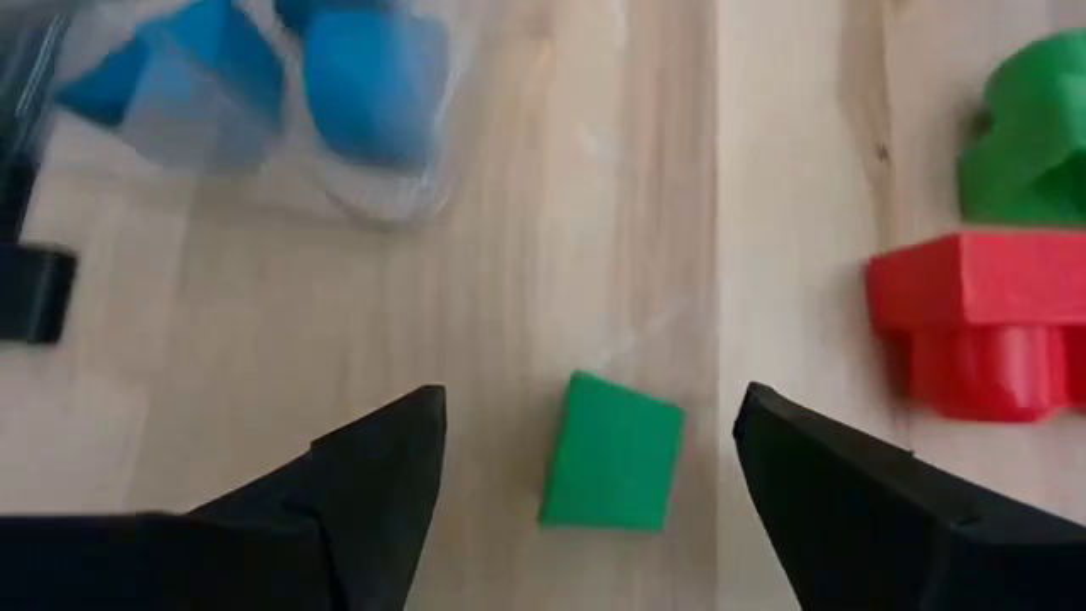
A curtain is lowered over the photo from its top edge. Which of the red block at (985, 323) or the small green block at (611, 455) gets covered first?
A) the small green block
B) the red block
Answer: B
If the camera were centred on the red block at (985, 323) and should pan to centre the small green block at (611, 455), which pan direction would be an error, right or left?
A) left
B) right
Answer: B
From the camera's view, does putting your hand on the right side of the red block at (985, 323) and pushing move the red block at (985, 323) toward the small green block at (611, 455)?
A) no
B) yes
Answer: B
